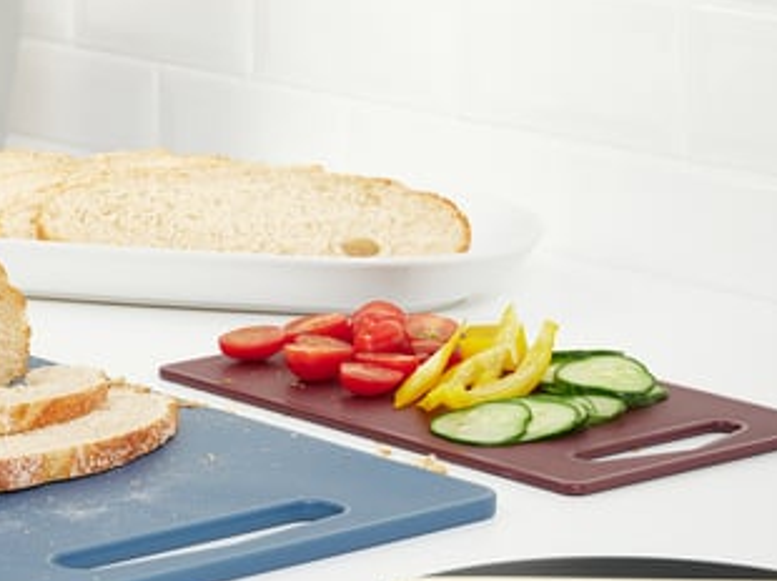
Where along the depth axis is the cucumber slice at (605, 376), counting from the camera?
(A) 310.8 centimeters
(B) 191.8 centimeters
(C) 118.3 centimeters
B

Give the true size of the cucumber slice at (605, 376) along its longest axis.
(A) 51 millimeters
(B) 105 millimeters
A

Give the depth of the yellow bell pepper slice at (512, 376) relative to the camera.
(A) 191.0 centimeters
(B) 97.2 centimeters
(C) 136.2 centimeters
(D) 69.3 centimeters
A

